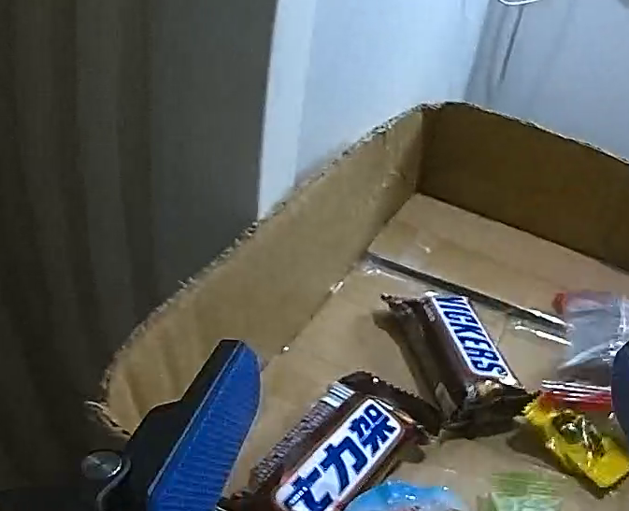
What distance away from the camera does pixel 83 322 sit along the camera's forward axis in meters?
0.28

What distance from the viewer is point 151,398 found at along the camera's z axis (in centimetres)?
15.1

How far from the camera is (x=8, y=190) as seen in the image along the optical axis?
23.4 cm

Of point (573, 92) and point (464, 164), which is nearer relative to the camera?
point (464, 164)

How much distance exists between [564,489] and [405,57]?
0.28 meters

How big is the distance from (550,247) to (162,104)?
225 millimetres

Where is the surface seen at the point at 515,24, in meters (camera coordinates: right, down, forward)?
(0.265, -0.312, 0.697)

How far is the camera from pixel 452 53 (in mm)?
523

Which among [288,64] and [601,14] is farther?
[601,14]

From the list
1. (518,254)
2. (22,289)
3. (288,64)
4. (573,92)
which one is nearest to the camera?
(288,64)

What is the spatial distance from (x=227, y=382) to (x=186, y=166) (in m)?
0.10

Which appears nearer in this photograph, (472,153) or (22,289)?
(22,289)

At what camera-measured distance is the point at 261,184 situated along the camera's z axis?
0.601 feet

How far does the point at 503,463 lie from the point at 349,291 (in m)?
0.11

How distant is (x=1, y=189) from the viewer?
9.06 inches

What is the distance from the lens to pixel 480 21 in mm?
647

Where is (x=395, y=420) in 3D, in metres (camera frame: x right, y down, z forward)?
(0.024, 0.053, 0.178)

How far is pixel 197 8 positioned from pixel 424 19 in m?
0.26

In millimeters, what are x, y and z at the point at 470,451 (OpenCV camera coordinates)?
(53, 71, 191)

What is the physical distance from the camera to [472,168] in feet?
1.03

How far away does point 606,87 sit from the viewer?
690 mm

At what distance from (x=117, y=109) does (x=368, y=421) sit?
135 mm

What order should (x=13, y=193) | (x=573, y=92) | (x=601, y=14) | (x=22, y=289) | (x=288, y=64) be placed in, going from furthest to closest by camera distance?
(x=573, y=92), (x=601, y=14), (x=22, y=289), (x=13, y=193), (x=288, y=64)
